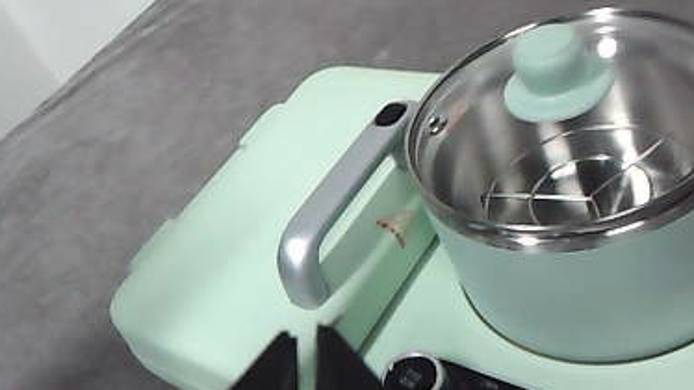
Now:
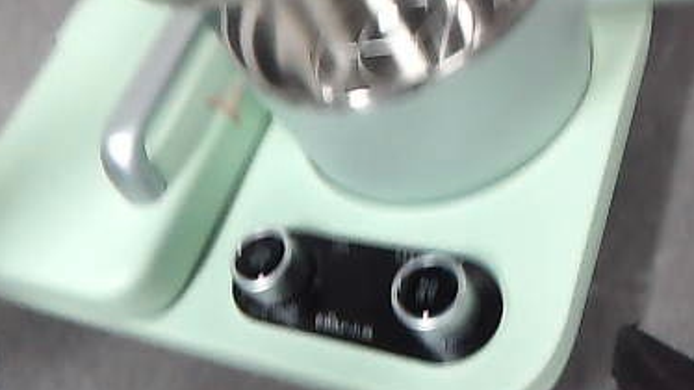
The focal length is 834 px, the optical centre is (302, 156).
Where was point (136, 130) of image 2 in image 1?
[313, 235]
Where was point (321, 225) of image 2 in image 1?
[471, 360]
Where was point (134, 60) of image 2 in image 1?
[310, 173]
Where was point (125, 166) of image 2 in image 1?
[297, 267]
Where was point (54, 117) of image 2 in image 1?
[229, 213]
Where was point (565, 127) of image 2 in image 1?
out of view
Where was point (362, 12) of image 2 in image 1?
[545, 167]
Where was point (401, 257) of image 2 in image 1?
out of view
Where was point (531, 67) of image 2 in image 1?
out of view
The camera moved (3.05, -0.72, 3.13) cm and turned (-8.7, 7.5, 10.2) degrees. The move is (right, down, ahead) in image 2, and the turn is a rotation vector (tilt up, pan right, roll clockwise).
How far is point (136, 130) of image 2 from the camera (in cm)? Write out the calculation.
Same point in image 1: (313, 235)
Lens distortion: small
Without the rotation = (313, 235) rotated by (8.7, -7.5, -10.2) degrees = (206, 115)
Shift in x = 206 - 136 = 70 px
Pixels from centre = 206 - 302 = -96 px
Depth = (focal length × move right - pixels from centre × move ahead) / shift = (834 × 3.05 - (-96) × 3.13) / 70 = (2543.7 - (-300.48)) / 70 = 2844.18 / 70 = 40.6 cm
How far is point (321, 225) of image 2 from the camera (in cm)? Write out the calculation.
Same point in image 1: (471, 360)
Lens distortion: small
Without the rotation = (471, 360) rotated by (8.7, -7.5, -10.2) degrees = (378, 205)
Shift in x = 378 - 321 = 57 px
Pixels from centre = 378 - 302 = 76 px
Depth = (focal length × move right - pixels from centre × move ahead) / shift = (834 × 3.05 - 76 × 3.13) / 57 = (2543.7 - 237.88) / 57 = 2305.82 / 57 = 40.5 cm
